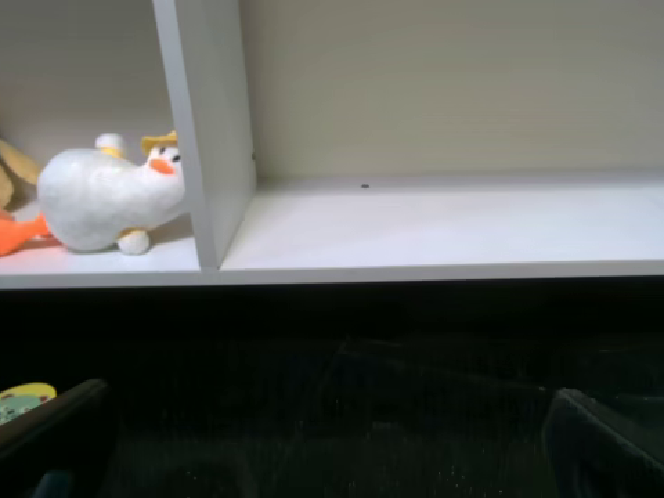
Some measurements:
Depth of the surface at (440, 86) minus depth of the white shelf seen at (208, 125)?
[1] 14.4 cm [2] 40.9 cm [3] 20.3 cm [4] 28.8 cm
1
Which is closer: the surface at (450, 436), the surface at (259, 210)?
[1] the surface at (450, 436) [2] the surface at (259, 210)
1
please estimate depth for the surface at (455, 237)
[1] 62.5 cm [2] 35.3 cm
2
Is the surface at (136, 354) further back in the scene than the surface at (444, 118)?
[1] Yes [2] No
2
How far does the surface at (519, 220) lie from the point of view of this shot?
[1] 23.5 cm [2] 95.3 cm [3] 59.8 cm [4] 37.5 cm
4
distance from the white shelf seen at (208, 125) to the surface at (444, 118)?
[1] 48.7 cm [2] 26.1 cm
2
Please give distance of the surface at (519, 220) from the surface at (455, 237).
[1] 10.2 cm [2] 4.1 cm [3] 6.5 cm
3
